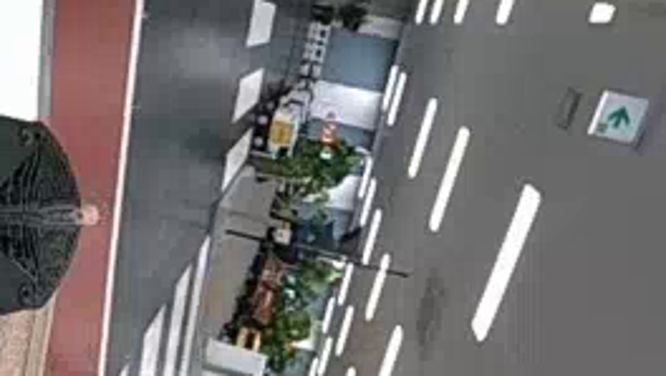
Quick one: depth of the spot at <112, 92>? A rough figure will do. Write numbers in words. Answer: two hundred seventy-five centimetres
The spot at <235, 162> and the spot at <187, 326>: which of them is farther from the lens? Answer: the spot at <235, 162>
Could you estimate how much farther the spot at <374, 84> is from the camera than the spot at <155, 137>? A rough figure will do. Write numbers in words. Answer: one thousand two hundred fourteen centimetres
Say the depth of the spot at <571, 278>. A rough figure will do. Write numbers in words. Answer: three hundred thirty-eight centimetres
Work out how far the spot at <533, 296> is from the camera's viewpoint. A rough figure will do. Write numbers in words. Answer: three hundred eighty centimetres
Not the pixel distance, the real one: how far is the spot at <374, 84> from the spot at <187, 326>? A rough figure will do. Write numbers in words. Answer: one thousand seventy-nine centimetres
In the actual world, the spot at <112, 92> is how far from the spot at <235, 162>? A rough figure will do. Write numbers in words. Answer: five hundred twenty-eight centimetres
